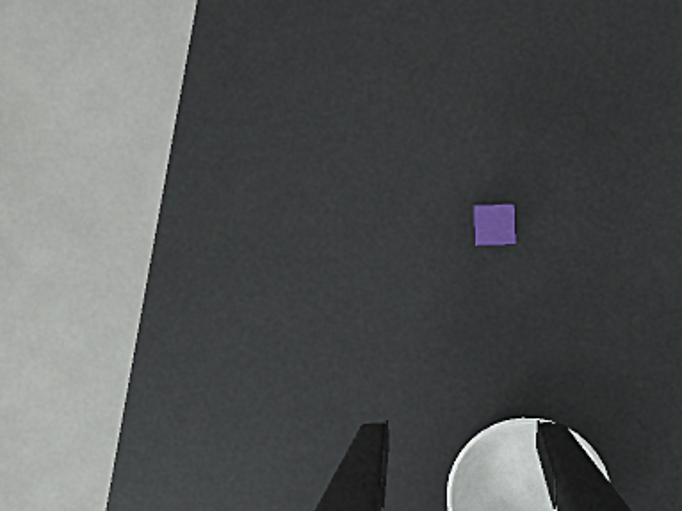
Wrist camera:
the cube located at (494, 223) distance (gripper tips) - 26.5 cm
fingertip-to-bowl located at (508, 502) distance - 33.3 cm
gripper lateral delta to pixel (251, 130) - Left: 13.9 cm
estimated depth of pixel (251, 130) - 46.0 cm
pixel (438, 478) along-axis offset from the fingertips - 24.4 cm
